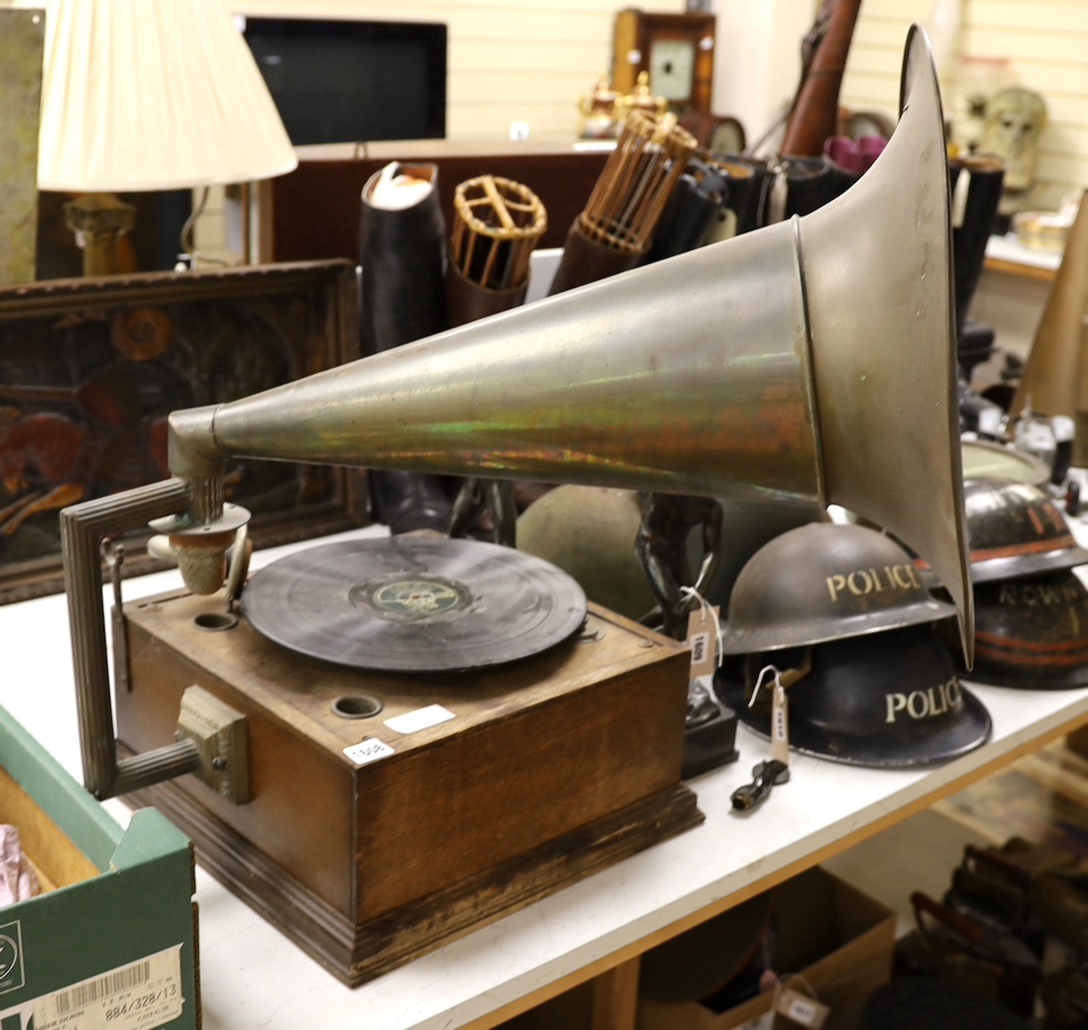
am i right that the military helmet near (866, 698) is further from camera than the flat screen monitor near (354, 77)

No

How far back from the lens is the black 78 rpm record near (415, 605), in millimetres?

Around 1751 mm

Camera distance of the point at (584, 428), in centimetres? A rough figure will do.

Around 150 cm

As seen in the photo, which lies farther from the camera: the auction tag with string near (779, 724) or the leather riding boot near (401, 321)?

The leather riding boot

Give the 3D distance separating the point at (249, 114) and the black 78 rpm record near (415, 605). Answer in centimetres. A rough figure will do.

Around 64 cm

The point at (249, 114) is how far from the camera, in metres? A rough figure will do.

Around 2.11 m

